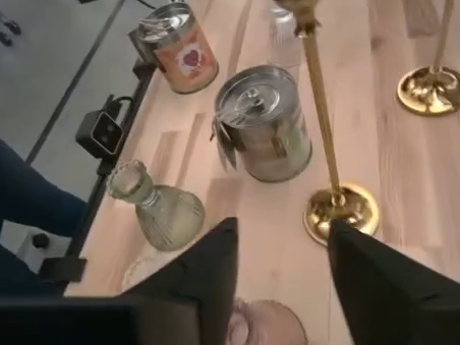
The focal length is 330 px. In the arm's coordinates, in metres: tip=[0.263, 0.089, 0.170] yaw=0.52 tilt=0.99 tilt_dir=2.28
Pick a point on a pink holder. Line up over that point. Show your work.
Pink holder: pixel (268, 332)
Where the gripper would land: (333, 329)
Gap right in the image ≈ -0.050 m
Gap up in the image ≈ 0.000 m
Image right, in the arm's axes = (cos(yaw), sin(yaw)) = (cos(0.52), sin(0.52)) = (0.868, 0.497)
Image up, in the arm's axes = (-sin(yaw), cos(yaw)) = (-0.497, 0.868)
Move = gap right × image right + gap up × image up = -0.050 × (0.868, 0.497) + 0.000 × (-0.497, 0.868) = (-0.043, -0.025) m
Goal = tip + move = (0.263, 0.089) + (-0.043, -0.025) = (0.220, 0.064) m
Length of the move = √((-0.043)² + (-0.025)²) = 0.050 m
Already lined up (within 0.02 m)? 0.050 ≥ 0.02, so no
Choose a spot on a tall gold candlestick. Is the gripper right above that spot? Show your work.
Tall gold candlestick: pixel (343, 212)
Where the gripper would land: (333, 329)
Gap right in the image ≈ 0.022 m
Gap up in the image ≈ 0.095 m
Image right, in the arm's axes = (cos(yaw), sin(yaw)) = (cos(0.52), sin(0.52)) = (0.868, 0.497)
Image up, in the arm's axes = (-sin(yaw), cos(yaw)) = (-0.497, 0.868)
Move = gap right × image right + gap up × image up = 0.022 × (0.868, 0.497) + 0.095 × (-0.497, 0.868) = (-0.028, 0.093) m
Goal = tip + move = (0.263, 0.089) + (-0.028, 0.093) = (0.235, 0.182) m
Length of the move = √((-0.028)² + 0.093²) = 0.097 m
Lined up (within 0.02 m)? 0.097 ≥ 0.02, so no
